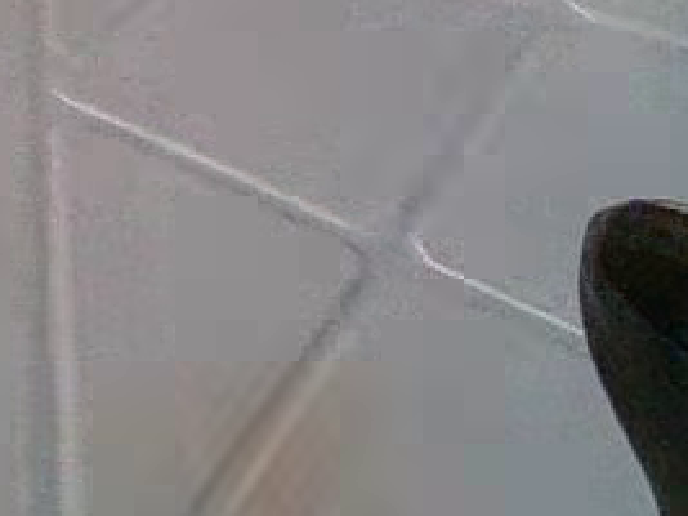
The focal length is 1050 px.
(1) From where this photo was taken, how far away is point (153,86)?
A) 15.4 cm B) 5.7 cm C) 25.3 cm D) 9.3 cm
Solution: C
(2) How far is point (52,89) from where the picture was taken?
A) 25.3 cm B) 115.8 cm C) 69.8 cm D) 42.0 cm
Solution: A
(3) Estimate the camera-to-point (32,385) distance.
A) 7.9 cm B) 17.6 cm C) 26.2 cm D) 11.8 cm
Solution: B
